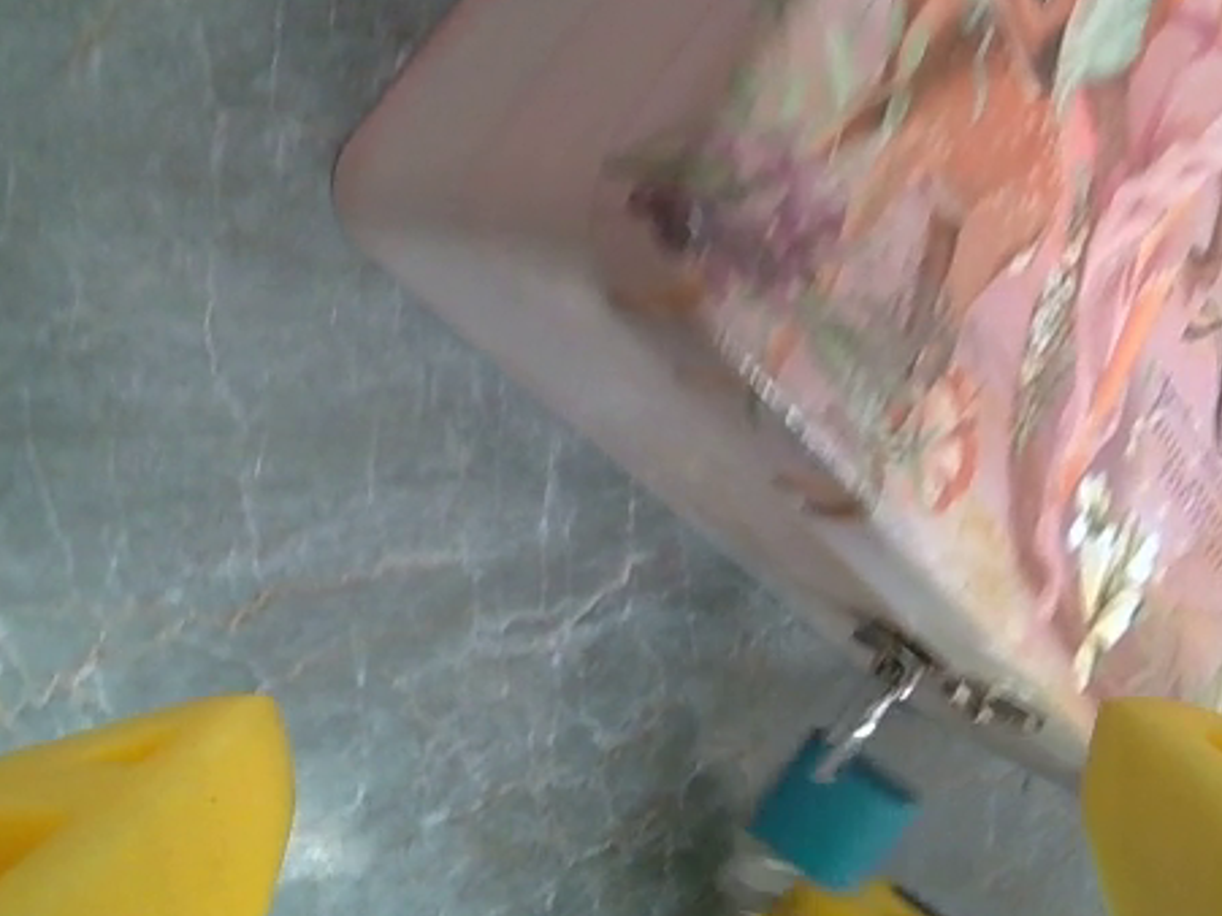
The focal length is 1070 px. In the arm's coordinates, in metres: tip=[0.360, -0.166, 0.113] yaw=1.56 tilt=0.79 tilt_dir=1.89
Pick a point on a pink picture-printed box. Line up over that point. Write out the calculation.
Pink picture-printed box: pixel (922, 139)
Going straight down, the gripper lands at: (245, 480)
Error right in the picture ≈ 0.053 m
Error up in the picture ≈ 0.051 m
Picture right, in the arm's axes = (cos(yaw), sin(yaw)) = (cos(1.56), sin(1.56)) = (0.011, 1.000)
Picture up, in the arm's axes = (-sin(yaw), cos(yaw)) = (-1.000, 0.011)
Move = error right × picture right + error up × picture up = 0.053 × (0.011, 1.000) + 0.051 × (-1.000, 0.011) = (-0.050, 0.054) m
Target = tip + move = (0.360, -0.166) + (-0.050, 0.054) = (0.310, -0.112) m
Length of the move = √((-0.050)² + 0.054²) = 0.074 m
Lined up before moving (within 0.02 m)? 0.074 ≥ 0.02, so no
